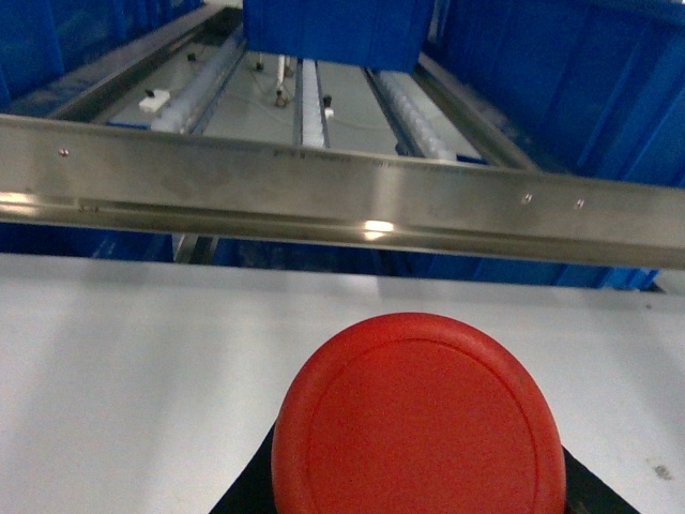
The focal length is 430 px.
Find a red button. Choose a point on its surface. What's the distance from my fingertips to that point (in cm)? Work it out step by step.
Where the fingertips would meet: pixel (389, 364), depth ≈ 10.0 cm
Red button: pixel (417, 423), depth ≈ 6.5 cm
Ahead = object depth - fingertip depth = 6.5 - 10.0 = -3.5 cm
Right of the fingertips ≈ 0.1 cm
Down from the fingertips ≈ 0.1 cm
Straight-line distance = sqrt(ahead^2 + right^2 + down^2) = sqrt((-3.5)^2 + 0.1^2 + 0.1^2) = 3.5 cm
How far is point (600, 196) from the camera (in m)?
0.417
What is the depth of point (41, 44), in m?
0.411
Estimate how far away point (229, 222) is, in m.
0.410
